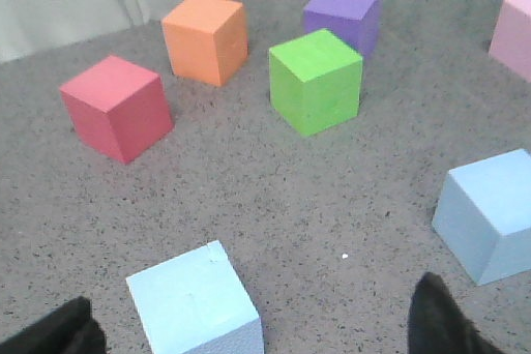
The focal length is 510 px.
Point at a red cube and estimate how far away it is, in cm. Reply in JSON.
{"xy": [116, 104], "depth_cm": 41.1}
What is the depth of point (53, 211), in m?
0.419
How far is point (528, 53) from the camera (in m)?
0.481
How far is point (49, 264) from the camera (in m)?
0.385
